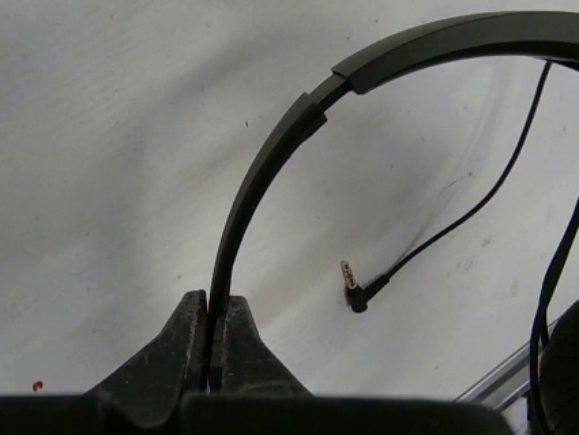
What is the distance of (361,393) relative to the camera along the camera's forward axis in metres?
0.295

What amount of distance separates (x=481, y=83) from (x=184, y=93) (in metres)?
0.143

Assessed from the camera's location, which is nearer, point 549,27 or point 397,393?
point 549,27

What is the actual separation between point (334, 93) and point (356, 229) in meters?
0.137

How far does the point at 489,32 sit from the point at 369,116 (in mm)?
114

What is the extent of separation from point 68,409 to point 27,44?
14.5cm

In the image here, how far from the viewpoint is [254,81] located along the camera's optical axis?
19.3 centimetres

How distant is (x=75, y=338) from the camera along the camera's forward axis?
0.191 metres

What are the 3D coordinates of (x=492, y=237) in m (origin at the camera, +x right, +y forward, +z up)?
(0.110, 0.302, -0.012)

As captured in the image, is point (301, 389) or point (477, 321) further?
point (477, 321)

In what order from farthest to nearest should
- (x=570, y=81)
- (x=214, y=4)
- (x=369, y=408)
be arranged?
(x=570, y=81), (x=214, y=4), (x=369, y=408)

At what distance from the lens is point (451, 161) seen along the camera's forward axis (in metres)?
0.262

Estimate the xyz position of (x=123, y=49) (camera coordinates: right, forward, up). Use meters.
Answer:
(-0.052, 0.165, 0.052)

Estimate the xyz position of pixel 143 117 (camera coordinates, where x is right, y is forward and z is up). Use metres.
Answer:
(-0.049, 0.176, 0.033)

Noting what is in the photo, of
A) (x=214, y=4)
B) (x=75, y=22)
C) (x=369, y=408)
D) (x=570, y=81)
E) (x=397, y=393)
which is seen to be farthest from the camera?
(x=397, y=393)

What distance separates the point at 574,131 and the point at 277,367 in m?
0.271

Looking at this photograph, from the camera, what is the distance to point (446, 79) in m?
0.241

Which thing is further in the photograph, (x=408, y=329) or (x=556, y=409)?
(x=408, y=329)

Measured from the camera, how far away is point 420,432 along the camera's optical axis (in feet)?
0.109

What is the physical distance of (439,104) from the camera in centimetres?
24.4

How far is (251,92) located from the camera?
19.4cm

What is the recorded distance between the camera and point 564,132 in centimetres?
30.0
